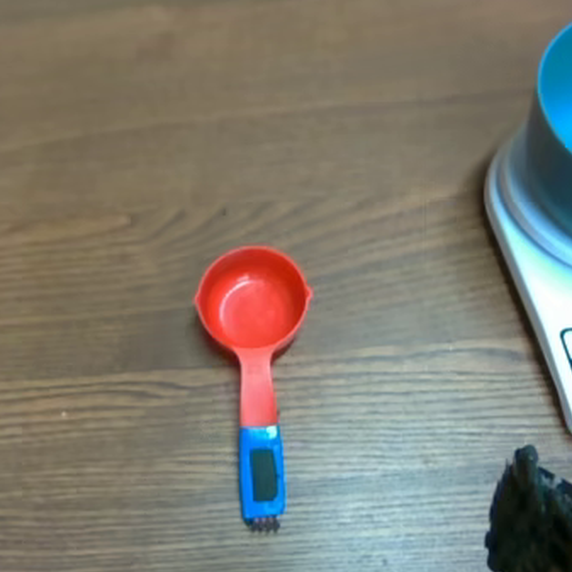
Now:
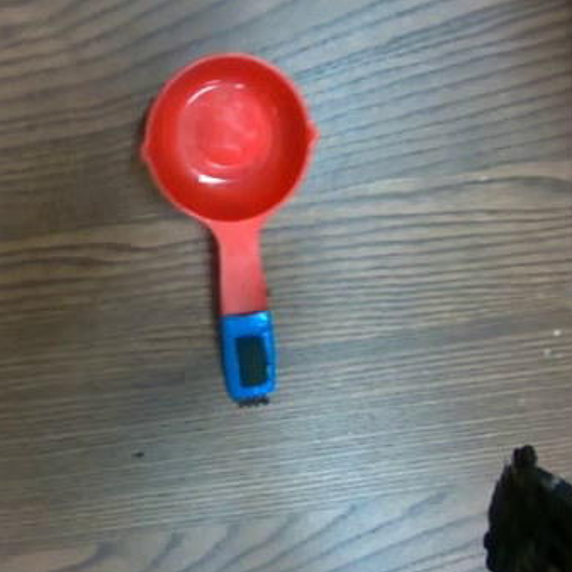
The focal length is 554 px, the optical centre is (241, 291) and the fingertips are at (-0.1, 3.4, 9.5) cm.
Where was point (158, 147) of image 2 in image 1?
[204, 300]
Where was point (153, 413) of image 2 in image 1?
[171, 535]
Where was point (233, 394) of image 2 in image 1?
[246, 514]
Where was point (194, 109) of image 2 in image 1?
[233, 295]
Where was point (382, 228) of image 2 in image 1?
[374, 381]
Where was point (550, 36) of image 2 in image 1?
[478, 263]
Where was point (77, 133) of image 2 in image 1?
[153, 310]
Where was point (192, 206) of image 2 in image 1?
[223, 337]
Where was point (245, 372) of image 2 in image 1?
[257, 486]
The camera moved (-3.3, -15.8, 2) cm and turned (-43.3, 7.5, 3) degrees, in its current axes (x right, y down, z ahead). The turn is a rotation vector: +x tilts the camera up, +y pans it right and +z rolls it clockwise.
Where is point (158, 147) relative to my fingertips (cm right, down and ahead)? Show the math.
Same point in image 1: (204, 300)
Lens distortion: small
Without the rotation = (204, 300) rotated by (43.3, -7.5, -3) degrees = (86, -215)
Shift in y = -215 - 147 = -362 px
Pixels from centre = -215 - 291 = -506 px
Depth = (focal length * move down - pixels from centre * move ahead) / shift = (554 * (-15.8) - (-506) * 2) / (-362) = (-8753.2 - (-1012)) / (-362) = -7741.2 / (-362) = 21.4 cm
Right of the camera = (x - centre x) * depth / focal length = (158 - 241) * 21.4 / 554 = -3.2 cm
Down from the camera = (y - centre y) * depth / focal length = (147 - 291) * 21.4 / 554 = -5.6 cm
Offset = (right, down, depth) - fingertips = (-3.2, -5.6, 21.4) - (-0.1, 3.4, 9.5) = (-3.1, -9.0, 11.9) cm
Would the fingertips close on that exact spot? no
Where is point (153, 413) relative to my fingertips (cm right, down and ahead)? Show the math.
Same point in image 1: (171, 535)
Lens distortion: small
Without the rotation = (171, 535) rotated by (43.3, -7.5, -3) degrees = (97, 100)
Shift in y = 100 - 413 = -313 px
Pixels from centre = 100 - 291 = -191 px
Depth = (focal length * move down - pixels from centre * move ahead) / shift = (554 * (-15.8) - (-191) * 2) / (-313) = (-8753.2 - (-382)) / (-313) = -8371.2 / (-313) = 26.7 cm
Right of the camera = (x - centre x) * depth / focal length = (153 - 241) * 26.7 / 554 = -4.2 cm
Down from the camera = (y - centre y) * depth / focal length = (413 - 291) * 26.7 / 554 = 5.9 cm
Offset = (right, down, depth) - fingertips = (-4.2, 5.9, 26.7) - (-0.1, 3.4, 9.5) = (-4.1, 2.5, 17.2) cm
Would the fingertips close on that exact spot? no
